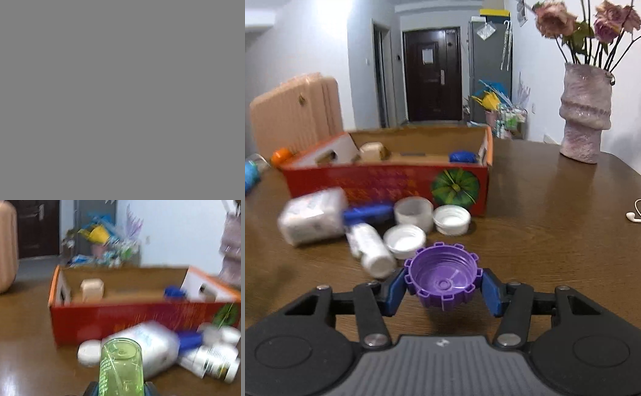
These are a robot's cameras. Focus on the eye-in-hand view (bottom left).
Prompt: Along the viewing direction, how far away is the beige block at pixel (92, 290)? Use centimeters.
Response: ~49.0 centimeters

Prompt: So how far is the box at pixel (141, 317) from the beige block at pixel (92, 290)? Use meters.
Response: ~0.189 meters

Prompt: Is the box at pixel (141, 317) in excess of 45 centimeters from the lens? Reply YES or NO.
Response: NO

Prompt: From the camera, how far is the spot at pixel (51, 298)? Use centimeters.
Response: ~30.9 centimeters

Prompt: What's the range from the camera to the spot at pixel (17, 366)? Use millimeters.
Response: ~277 millimeters

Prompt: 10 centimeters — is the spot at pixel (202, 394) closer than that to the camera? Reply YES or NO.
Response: NO

